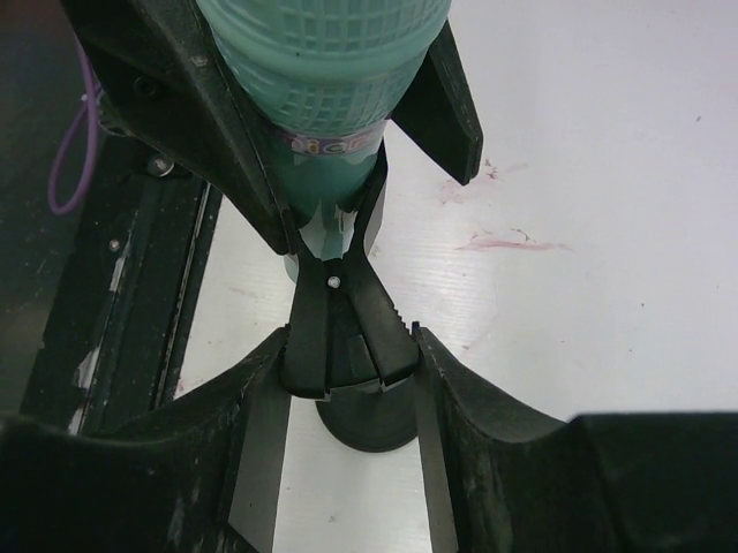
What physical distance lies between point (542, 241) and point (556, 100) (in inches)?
6.82

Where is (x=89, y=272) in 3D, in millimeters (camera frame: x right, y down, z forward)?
(-291, -7, 462)

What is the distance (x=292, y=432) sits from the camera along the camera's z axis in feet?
1.32

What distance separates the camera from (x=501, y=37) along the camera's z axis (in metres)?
0.53

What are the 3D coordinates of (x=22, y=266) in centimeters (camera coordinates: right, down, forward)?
(-36.6, -1.3, 46.8)

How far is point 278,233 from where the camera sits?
96mm

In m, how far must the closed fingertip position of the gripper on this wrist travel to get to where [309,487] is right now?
0.29

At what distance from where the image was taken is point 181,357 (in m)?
0.43

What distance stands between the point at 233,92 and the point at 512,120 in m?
0.47

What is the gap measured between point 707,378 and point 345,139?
44.5cm

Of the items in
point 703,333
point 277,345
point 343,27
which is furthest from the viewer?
point 703,333

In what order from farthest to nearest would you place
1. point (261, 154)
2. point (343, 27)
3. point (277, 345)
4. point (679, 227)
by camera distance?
point (679, 227) > point (277, 345) > point (261, 154) > point (343, 27)

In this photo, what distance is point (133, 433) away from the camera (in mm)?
70

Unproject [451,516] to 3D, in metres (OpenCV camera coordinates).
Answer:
(0.015, 0.044, 0.082)

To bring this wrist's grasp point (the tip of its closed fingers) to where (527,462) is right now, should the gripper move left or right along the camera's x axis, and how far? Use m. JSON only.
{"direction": "right", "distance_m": 0.022}

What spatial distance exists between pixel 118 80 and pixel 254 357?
8.6 centimetres

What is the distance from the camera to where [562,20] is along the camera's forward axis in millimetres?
538

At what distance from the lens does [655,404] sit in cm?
39.5

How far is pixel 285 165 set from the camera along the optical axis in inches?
4.30

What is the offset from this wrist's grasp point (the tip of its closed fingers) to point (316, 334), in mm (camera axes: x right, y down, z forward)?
(-9, -4, -25)

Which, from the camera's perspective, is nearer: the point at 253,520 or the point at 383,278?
the point at 253,520

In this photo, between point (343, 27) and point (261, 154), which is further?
point (261, 154)

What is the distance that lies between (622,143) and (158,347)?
0.52 meters

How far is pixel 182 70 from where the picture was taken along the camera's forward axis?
0.291ft

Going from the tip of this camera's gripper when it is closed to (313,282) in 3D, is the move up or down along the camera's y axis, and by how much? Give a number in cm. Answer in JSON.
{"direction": "up", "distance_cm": 1.9}

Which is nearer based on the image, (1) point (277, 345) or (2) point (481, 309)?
(1) point (277, 345)

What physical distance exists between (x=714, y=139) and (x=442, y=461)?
1.807ft
